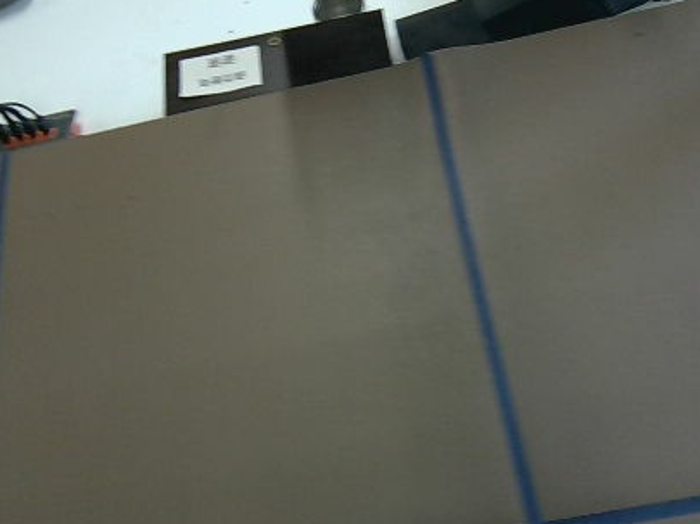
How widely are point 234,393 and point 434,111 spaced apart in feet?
0.94

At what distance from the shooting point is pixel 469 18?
82.5cm

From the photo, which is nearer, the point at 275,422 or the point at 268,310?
the point at 275,422

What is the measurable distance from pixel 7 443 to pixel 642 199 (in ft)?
1.70

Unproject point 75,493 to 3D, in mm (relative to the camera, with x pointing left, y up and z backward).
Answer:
(200, -169, -587)

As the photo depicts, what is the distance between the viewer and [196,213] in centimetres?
67.7

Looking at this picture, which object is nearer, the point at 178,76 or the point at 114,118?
the point at 178,76

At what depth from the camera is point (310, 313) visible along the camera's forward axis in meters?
0.62

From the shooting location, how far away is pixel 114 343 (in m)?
0.64

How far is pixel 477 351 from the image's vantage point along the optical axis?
578mm

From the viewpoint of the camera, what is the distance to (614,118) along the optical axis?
2.111 ft

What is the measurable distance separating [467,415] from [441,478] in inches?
1.83

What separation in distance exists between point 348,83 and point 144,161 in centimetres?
19.4

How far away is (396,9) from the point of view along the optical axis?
0.86 metres

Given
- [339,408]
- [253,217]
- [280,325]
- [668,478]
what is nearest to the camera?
[668,478]

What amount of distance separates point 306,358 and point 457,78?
278mm

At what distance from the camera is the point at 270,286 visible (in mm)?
633

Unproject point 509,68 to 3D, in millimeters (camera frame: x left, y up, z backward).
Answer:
(-137, 167, -684)

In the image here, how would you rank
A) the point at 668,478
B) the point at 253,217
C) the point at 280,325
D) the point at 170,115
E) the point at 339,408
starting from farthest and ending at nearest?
1. the point at 170,115
2. the point at 253,217
3. the point at 280,325
4. the point at 339,408
5. the point at 668,478

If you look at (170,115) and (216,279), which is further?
(170,115)

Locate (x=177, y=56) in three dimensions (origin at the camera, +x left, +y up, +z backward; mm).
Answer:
(177, 211, -816)

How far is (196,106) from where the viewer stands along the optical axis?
2.543 feet

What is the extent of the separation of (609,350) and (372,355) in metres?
0.17
